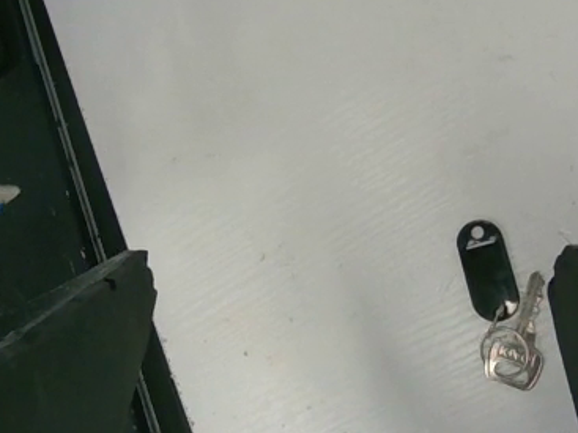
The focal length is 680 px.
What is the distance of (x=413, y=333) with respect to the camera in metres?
0.321

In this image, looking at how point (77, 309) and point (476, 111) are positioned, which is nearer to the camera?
point (77, 309)

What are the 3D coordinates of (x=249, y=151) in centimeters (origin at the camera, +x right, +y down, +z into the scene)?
(-2.0, -3.5, 37.4)

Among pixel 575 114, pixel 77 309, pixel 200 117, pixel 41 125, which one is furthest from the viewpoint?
pixel 41 125

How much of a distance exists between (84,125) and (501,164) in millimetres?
248

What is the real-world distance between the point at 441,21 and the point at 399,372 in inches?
7.15

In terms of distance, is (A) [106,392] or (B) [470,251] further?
(B) [470,251]

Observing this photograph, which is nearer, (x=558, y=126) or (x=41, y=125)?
(x=558, y=126)

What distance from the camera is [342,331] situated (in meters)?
0.333

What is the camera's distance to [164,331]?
0.368 meters

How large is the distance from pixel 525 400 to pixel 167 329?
0.184 m

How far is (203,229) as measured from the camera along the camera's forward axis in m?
0.373

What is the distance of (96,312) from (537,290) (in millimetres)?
233

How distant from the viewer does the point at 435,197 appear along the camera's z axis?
33.1 centimetres

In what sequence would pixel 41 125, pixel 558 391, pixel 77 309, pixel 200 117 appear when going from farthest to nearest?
pixel 41 125 > pixel 200 117 > pixel 558 391 > pixel 77 309

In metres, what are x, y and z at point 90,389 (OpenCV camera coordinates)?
(-0.033, 0.029, 0.118)

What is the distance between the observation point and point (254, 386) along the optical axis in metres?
0.343

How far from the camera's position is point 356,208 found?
344 millimetres

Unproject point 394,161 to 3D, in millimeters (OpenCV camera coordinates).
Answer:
(54, -28, 343)

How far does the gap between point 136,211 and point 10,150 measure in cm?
10.3

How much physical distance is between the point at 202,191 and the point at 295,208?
5.6cm

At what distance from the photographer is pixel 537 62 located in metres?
0.327

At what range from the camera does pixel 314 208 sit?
35.3cm
